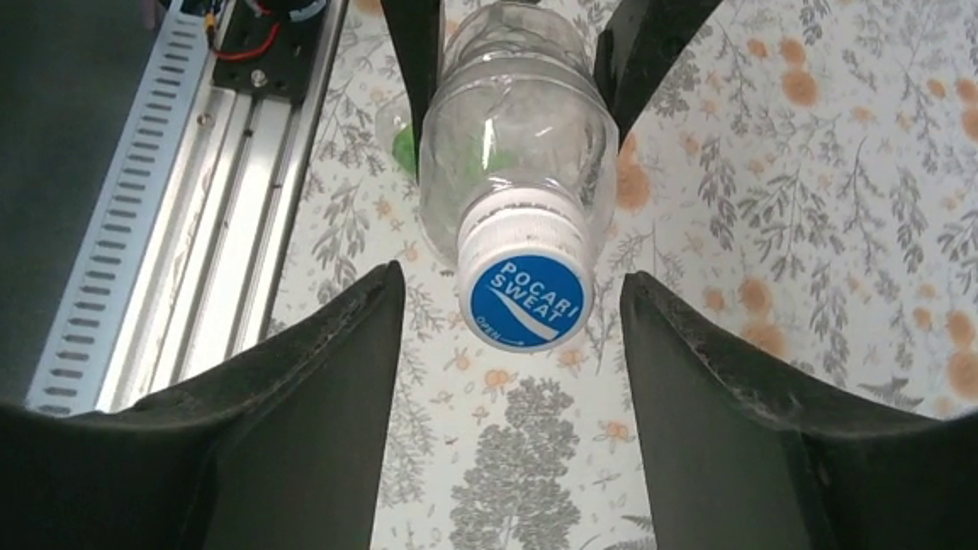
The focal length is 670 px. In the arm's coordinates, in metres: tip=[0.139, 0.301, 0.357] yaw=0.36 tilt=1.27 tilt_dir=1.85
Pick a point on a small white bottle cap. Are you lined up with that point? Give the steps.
Small white bottle cap: at (525, 269)
Going straight down, the gripper lands at: (511, 285)
Gap right in the picture ~ 0.000 m
Gap up in the picture ~ 0.001 m
Picture right, in the arm's axes = (cos(yaw), sin(yaw)) = (cos(0.36), sin(0.36)) = (0.936, 0.352)
Picture up, in the arm's axes = (-sin(yaw), cos(yaw)) = (-0.352, 0.936)
Move = gap right * picture right + gap up * picture up = 0.000 * (0.936, 0.352) + 0.001 * (-0.352, 0.936) = (0.000, 0.001) m
Target = tip + move = (0.139, 0.301) + (0.000, 0.001) = (0.139, 0.302) m
Length of the move = sqrt(0.000**2 + 0.001**2) = 0.001 m
Lined up (within 0.02 m)? 0.001 < 0.02, so yes
